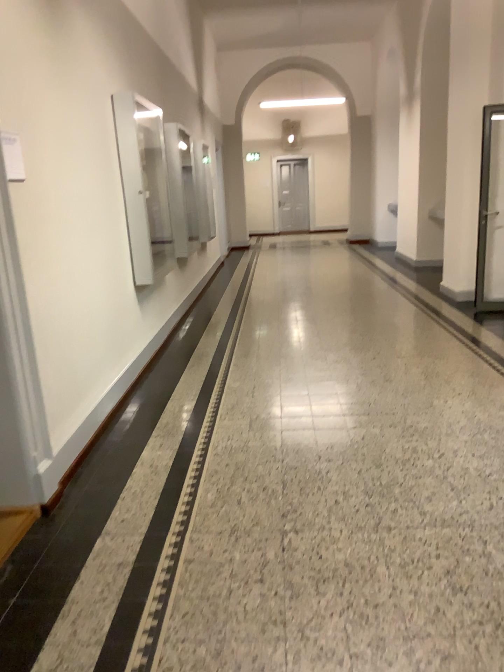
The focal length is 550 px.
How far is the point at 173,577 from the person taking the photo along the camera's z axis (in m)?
2.14

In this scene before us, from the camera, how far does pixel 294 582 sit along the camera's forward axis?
2080mm

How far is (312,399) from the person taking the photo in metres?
3.87

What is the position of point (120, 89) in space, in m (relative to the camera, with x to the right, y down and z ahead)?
(-1.02, -1.90, 4.29)

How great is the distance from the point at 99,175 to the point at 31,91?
1053 millimetres

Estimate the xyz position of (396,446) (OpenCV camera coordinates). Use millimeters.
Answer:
(798, 625, 3088)

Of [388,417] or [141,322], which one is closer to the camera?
[388,417]

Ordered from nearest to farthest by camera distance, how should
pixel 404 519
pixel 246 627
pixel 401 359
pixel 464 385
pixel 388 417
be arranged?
1. pixel 246 627
2. pixel 404 519
3. pixel 388 417
4. pixel 464 385
5. pixel 401 359

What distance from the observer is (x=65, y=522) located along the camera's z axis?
2.55 metres

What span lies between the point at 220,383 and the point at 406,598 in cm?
254

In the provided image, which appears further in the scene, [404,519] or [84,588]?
[404,519]

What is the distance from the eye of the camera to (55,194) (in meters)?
3.00

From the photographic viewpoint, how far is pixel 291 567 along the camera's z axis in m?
2.17

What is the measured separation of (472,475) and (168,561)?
153 centimetres

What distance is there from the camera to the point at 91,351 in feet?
11.6

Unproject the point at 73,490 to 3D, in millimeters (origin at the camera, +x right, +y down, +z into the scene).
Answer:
(-913, 798, 2820)

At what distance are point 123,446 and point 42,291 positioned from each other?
107 centimetres

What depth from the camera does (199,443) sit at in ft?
10.8

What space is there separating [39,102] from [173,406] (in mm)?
2058

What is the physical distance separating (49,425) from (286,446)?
129 cm

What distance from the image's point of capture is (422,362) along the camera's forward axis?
4477 mm

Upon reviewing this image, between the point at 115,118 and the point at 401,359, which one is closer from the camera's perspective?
the point at 115,118

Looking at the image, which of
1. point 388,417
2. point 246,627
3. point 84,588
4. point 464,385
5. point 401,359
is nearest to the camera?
point 246,627
